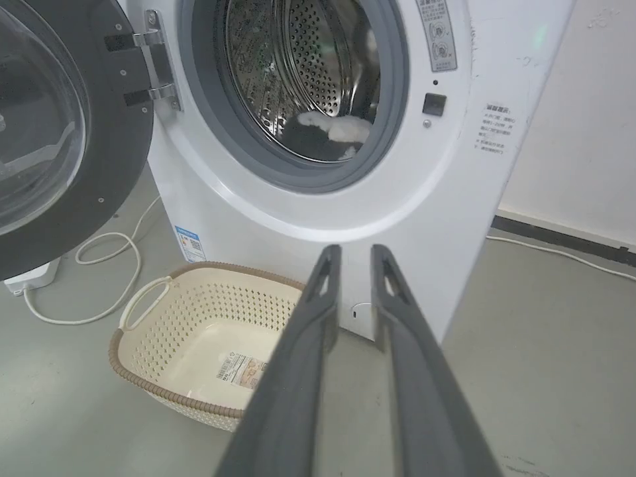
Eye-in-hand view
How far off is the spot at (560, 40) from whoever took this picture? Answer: 24.9 cm.
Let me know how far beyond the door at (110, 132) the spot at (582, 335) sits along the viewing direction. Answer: 17.2 cm.
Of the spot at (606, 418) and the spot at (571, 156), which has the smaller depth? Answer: The spot at (606, 418).
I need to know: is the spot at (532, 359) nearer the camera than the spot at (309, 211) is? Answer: No.
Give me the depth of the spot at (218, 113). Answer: 53.1 cm.
